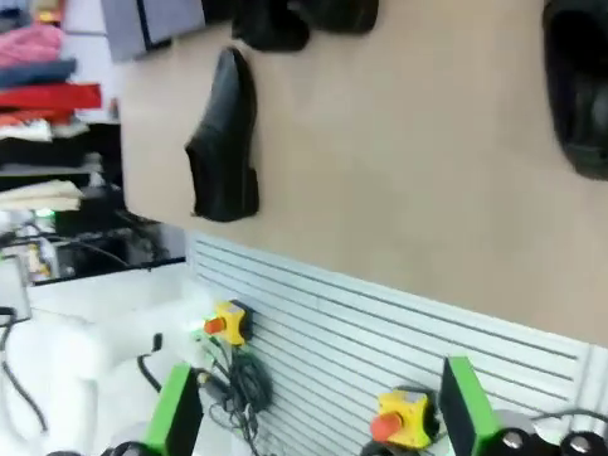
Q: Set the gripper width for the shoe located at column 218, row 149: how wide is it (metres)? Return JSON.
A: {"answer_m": 0.091}
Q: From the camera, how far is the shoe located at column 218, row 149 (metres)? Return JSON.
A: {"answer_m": 0.641}
